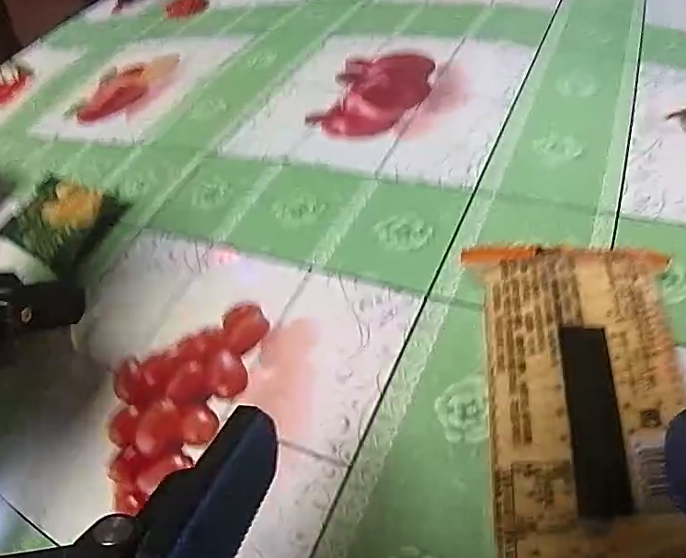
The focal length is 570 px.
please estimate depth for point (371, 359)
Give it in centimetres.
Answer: roughly 18 centimetres
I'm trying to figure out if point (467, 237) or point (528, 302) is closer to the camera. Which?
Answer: point (528, 302)
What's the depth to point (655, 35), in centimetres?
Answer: roughly 29 centimetres
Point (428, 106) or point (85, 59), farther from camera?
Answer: point (85, 59)
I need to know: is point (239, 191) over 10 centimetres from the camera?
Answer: yes
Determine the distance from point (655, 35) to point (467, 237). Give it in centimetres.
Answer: roughly 21 centimetres
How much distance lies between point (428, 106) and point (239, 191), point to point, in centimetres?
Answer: roughly 10 centimetres
